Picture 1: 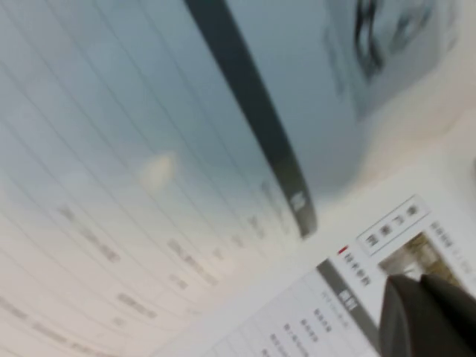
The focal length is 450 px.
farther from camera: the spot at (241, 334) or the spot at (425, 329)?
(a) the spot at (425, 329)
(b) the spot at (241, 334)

(b) the spot at (241, 334)

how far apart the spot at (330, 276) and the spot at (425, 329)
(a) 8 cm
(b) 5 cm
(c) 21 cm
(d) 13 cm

(d) 13 cm

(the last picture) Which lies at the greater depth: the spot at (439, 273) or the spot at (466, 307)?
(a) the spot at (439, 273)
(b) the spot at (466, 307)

(a) the spot at (439, 273)

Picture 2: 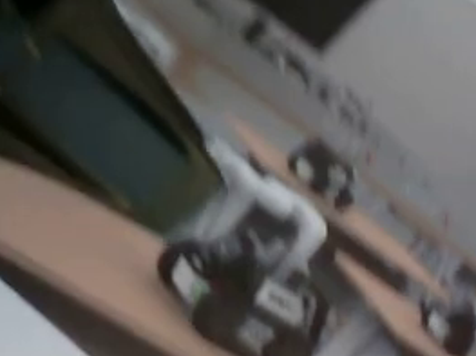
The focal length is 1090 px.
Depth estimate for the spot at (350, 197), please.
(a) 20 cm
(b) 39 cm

(b) 39 cm

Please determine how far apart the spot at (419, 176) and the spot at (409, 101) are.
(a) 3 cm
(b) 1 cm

(a) 3 cm

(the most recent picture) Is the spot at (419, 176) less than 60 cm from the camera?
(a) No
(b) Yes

(b) Yes

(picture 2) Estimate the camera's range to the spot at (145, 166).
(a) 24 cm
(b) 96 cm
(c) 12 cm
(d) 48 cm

(a) 24 cm

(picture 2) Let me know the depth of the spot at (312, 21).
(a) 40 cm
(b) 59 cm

(a) 40 cm

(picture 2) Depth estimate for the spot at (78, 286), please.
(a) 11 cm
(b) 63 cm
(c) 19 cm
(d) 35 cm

(d) 35 cm

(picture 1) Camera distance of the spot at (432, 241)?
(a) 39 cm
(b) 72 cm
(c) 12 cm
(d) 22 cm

(d) 22 cm

